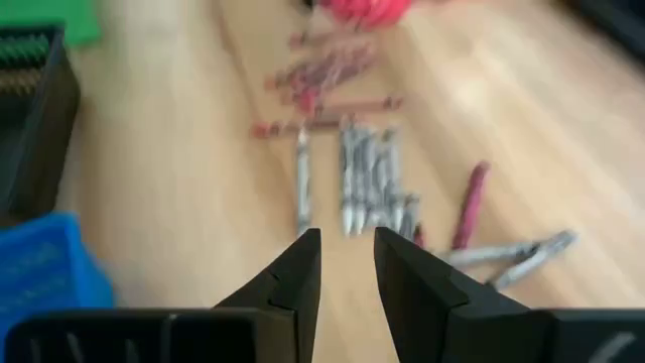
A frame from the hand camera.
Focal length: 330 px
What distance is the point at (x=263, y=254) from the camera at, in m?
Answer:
0.211 m
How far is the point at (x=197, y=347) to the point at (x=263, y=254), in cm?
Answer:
17.8 cm
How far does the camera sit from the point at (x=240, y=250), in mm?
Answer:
211 mm
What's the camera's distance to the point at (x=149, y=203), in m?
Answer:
0.225 m
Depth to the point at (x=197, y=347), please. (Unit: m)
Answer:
0.036 m
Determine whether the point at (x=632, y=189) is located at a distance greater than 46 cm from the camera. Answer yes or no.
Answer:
no
